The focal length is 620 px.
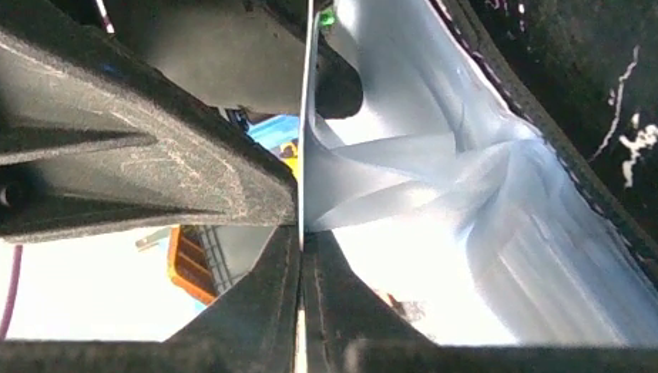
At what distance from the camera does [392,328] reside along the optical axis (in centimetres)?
8.5

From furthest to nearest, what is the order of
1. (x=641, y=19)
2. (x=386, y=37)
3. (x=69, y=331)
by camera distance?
(x=69, y=331) > (x=386, y=37) > (x=641, y=19)

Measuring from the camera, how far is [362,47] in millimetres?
150

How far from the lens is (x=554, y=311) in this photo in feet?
0.35

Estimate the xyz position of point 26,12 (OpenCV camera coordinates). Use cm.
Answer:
(-5.7, -3.3, 11.2)

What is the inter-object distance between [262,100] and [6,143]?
0.206 feet

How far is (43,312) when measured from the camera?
8.166ft

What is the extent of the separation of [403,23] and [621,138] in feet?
0.20

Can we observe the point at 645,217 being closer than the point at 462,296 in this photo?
Yes

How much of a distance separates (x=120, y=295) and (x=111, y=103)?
8.455 ft

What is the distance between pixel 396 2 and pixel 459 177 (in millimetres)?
45

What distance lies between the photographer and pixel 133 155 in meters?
0.14

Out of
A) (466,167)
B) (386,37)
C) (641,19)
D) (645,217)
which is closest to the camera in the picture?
(641,19)

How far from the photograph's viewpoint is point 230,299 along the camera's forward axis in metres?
0.09

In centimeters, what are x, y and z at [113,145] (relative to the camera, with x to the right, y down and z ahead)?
(-4.7, -0.9, 13.3)

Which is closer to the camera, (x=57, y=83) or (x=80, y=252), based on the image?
(x=57, y=83)

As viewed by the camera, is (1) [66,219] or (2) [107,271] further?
(2) [107,271]

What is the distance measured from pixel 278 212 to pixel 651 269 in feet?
0.24

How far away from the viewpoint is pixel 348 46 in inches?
6.12

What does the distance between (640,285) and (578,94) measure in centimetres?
3.0

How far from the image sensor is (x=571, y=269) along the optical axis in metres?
0.10

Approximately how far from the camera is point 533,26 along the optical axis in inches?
3.96

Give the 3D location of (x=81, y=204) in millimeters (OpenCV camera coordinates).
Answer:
(-61, 4, 151)
